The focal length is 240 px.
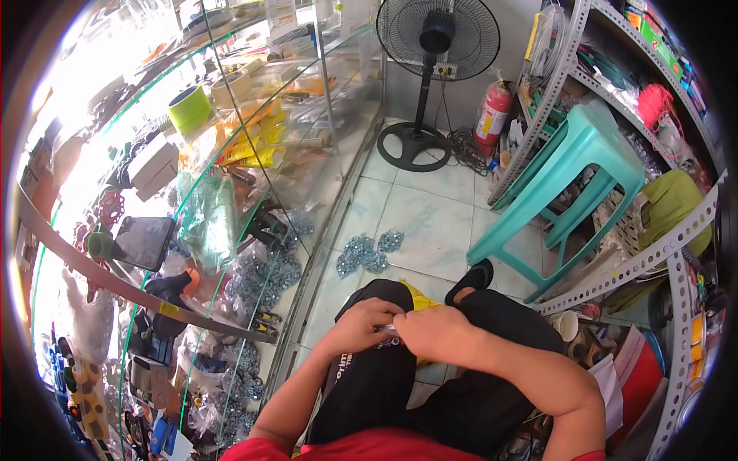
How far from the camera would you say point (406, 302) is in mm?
502

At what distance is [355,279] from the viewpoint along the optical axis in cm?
87.3

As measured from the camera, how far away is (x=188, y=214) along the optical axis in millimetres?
380

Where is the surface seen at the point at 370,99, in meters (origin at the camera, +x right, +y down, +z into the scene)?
(-0.029, -0.682, 1.055)

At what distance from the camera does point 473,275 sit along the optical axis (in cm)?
83.6

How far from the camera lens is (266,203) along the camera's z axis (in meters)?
0.606

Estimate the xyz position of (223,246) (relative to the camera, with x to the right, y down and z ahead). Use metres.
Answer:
(-0.303, 0.024, 0.397)

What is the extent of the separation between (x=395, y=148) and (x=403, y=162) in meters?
0.107

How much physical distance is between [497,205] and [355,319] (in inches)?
37.06

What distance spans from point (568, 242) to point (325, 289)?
45.86 inches

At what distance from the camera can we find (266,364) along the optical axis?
1.886ft

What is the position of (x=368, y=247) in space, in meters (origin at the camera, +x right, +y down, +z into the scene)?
(-0.028, 0.053, 0.923)

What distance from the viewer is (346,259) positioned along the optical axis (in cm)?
89.0

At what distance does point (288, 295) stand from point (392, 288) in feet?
1.215

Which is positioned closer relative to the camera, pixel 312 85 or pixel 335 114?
pixel 312 85

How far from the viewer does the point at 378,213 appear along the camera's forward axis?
1.032 metres

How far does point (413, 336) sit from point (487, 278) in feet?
2.149

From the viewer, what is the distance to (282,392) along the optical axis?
327mm

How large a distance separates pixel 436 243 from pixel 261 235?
684mm
